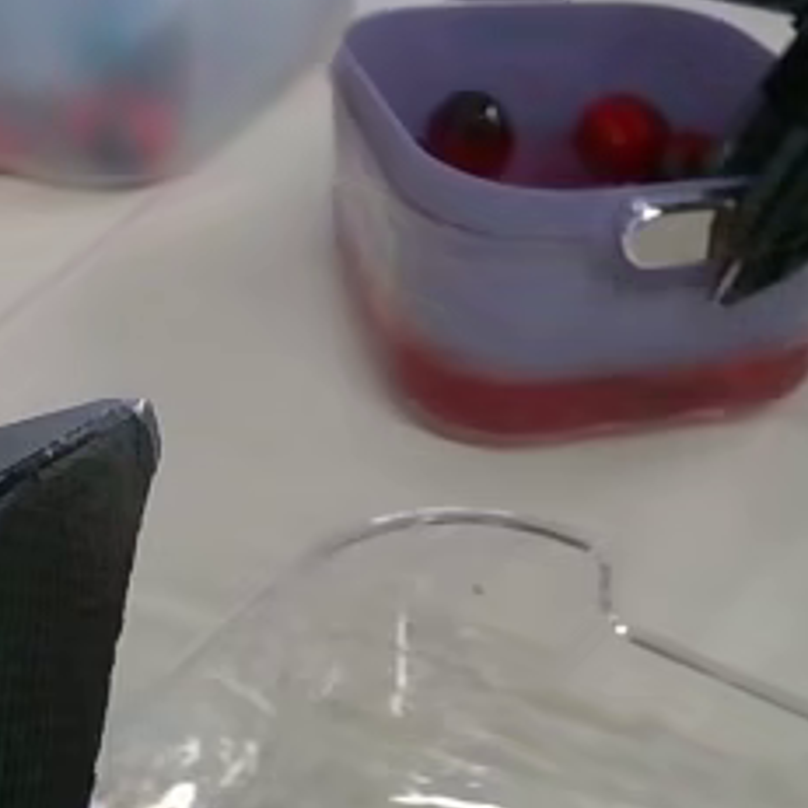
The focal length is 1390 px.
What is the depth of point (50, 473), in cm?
8.0
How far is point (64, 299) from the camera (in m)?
0.45
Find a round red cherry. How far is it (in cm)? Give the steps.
Location: (620, 134)
Edge pixels: (575, 139), (666, 139)
Size in pixels = 666 - 575 = 91 px
True size: about 3.1 cm
Depth = focal length * true size / size in pixels = 1390 * 3.1 / 91 = 47.4 cm
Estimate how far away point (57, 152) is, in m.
0.49
